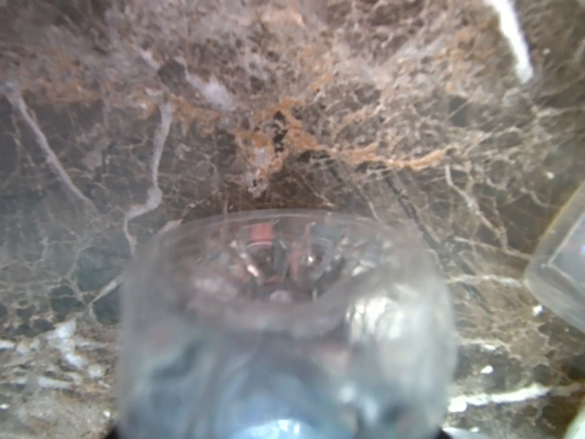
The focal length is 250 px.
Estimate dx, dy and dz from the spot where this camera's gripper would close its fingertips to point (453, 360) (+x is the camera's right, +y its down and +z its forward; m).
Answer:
(0.076, 0.007, 0.016)

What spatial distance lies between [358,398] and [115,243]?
0.104 meters

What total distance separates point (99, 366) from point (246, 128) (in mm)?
103

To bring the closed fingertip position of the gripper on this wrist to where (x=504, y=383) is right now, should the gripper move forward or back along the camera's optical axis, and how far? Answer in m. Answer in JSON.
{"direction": "forward", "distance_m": 0.023}

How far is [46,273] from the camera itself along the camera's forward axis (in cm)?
8.1

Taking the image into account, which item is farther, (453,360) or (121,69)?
(453,360)

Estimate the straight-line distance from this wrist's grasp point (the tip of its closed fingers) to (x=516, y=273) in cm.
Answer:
10.0

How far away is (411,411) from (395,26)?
0.100m

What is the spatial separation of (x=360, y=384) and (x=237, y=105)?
101mm

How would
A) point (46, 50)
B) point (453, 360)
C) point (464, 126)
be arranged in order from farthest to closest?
point (453, 360)
point (464, 126)
point (46, 50)

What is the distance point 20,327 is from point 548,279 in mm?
188

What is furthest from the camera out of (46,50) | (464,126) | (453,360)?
(453,360)

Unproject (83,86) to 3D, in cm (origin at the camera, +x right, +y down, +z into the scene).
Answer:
(-6.3, -3.7, 6.8)

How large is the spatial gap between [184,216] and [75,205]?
1.41 inches

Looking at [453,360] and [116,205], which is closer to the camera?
[116,205]

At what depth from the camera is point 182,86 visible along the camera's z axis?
2.83 inches

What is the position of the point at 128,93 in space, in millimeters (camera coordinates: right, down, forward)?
(-50, -36, 70)

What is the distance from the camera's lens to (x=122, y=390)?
96 millimetres

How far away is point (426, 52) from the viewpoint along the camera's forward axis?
7.8 centimetres

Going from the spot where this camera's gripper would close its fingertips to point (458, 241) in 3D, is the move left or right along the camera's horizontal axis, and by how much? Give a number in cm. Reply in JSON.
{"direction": "right", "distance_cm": 7.0}

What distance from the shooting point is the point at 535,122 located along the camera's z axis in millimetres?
89

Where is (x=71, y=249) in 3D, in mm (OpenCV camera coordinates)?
(-77, 10, 80)

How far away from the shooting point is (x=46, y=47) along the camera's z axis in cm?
6.4

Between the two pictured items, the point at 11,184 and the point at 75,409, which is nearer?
the point at 11,184

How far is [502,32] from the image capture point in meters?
0.080

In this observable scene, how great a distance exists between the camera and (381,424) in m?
0.084

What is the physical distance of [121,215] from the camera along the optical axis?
0.260 ft
